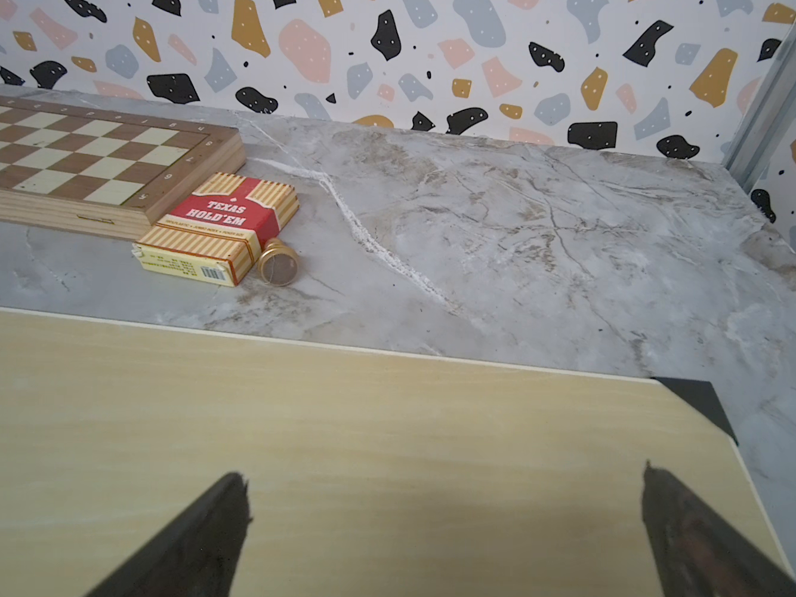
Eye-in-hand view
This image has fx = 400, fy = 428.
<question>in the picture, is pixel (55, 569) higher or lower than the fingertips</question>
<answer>lower</answer>
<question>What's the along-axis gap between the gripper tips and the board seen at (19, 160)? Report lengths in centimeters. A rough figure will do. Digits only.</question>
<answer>23</answer>
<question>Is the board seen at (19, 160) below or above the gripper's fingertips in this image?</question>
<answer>above</answer>
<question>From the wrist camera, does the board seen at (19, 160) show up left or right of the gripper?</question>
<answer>left</answer>
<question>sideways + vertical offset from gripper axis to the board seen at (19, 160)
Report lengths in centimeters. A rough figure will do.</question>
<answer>left by 31, then up by 2</answer>
